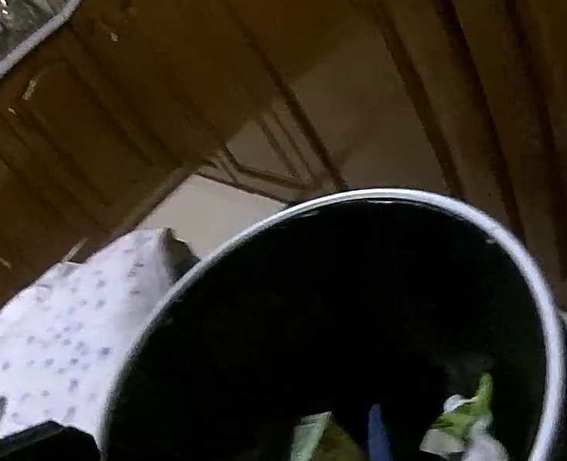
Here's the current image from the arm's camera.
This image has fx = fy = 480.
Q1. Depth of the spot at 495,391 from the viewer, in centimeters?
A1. Approx. 21.4 cm.

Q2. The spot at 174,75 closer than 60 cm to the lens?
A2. No.

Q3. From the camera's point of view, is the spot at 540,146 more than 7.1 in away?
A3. Yes.

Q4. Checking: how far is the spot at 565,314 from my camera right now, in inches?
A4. Approx. 24.4 in.

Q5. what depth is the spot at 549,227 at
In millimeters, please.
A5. Approx. 516 mm.

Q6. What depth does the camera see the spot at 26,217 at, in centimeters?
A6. Approx. 145.9 cm.

